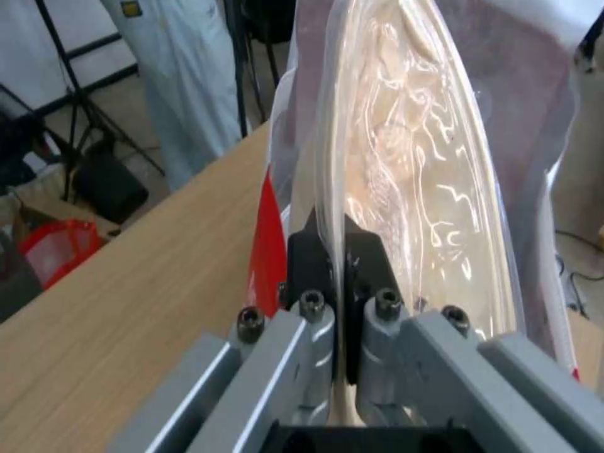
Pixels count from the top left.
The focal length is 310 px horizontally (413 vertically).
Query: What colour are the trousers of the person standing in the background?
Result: Pale blue
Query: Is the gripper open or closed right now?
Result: It is closed, pinching the edge of some clear plastic.
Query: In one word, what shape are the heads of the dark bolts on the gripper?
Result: Round
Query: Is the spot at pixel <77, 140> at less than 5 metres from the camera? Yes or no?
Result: yes
